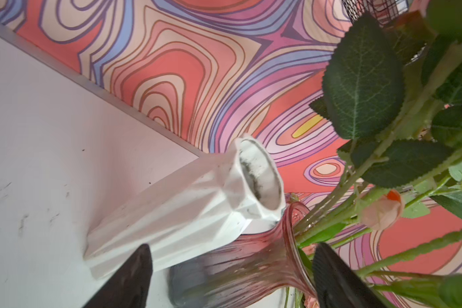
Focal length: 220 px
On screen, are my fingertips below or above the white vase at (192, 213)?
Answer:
The fingertips appear below the white vase at (192, 213) in the picture.
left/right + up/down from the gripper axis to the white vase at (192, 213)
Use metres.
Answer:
Go 0.032 metres left and 0.050 metres down.
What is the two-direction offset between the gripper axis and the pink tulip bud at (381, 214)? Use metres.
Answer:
You'd move 0.129 metres right and 0.060 metres down.
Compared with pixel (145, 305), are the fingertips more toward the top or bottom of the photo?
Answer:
The fingertips are closer to the top edge than pixel (145, 305).
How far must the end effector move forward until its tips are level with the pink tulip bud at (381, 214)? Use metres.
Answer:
0.079 metres from the fingertips.
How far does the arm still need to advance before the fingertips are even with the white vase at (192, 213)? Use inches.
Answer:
Looks like 2.9 inches.
